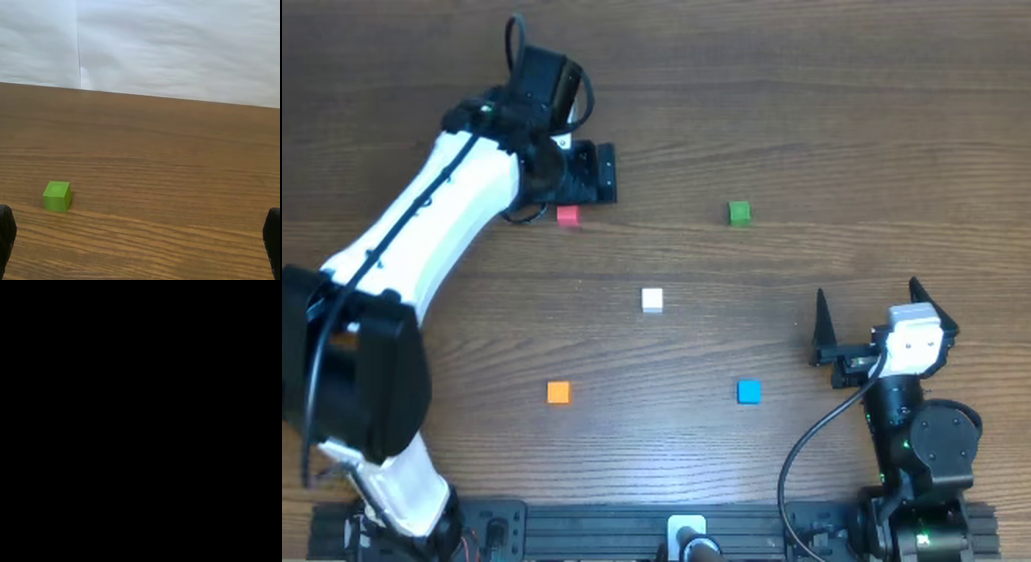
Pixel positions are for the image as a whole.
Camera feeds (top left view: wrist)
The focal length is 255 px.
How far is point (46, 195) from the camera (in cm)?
30.6
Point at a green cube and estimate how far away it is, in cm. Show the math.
Pixel: (57, 195)
Edges: (56, 210), (58, 181)
Apparent size = √((58 − 56)² + (210 − 181)²) = 29 px
Real size ≈ 3.6 cm
Distance from the camera = focal length × real size / apparent size = 255 × 3.6 / 29 = 31.7 cm
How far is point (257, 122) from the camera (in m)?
0.551
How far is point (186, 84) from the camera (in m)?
0.610
